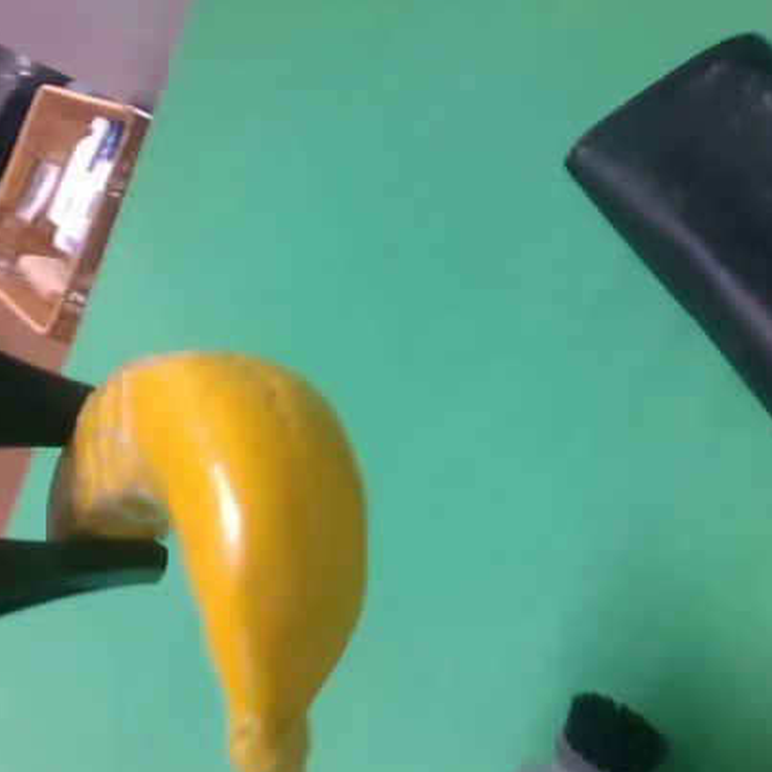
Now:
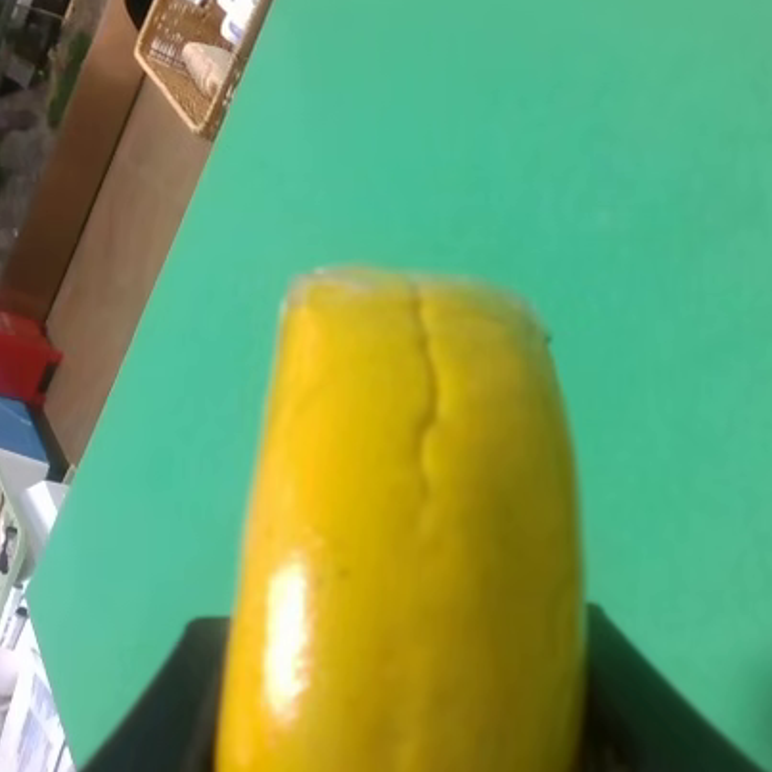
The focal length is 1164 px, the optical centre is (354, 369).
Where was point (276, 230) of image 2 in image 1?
hidden
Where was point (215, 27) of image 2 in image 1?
[46, 240]
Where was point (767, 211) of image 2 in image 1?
[525, 334]
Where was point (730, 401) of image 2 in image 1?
[517, 470]
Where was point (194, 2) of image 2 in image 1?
[25, 219]
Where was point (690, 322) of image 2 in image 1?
[484, 420]
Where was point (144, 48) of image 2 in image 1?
out of view
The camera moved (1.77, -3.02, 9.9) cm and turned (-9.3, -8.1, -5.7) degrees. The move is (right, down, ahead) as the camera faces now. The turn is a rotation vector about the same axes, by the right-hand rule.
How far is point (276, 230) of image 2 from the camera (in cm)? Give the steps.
Same point in image 1: hidden, so can't triangulate
Depth by eye ≈ 56.8 cm
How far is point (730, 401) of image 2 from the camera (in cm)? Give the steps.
Same point in image 1: (517, 470)
Lens distortion: small
Without the rotation = (517, 470) rotated by (9.3, 8.1, 5.7) degrees = (687, 305)
Disparity in y = 305 - 401 = -96 px
Pixels from centre = 305 - 369 = -64 px
Depth = (focal length × move down - pixels from centre × move ahead) / disparity = (1164 × (-3.02) - (-64) × 9.9) / (-96) = (-3515.28 - (-633.6)) / (-96) = -2881.68 / (-96) = 30.0 cm
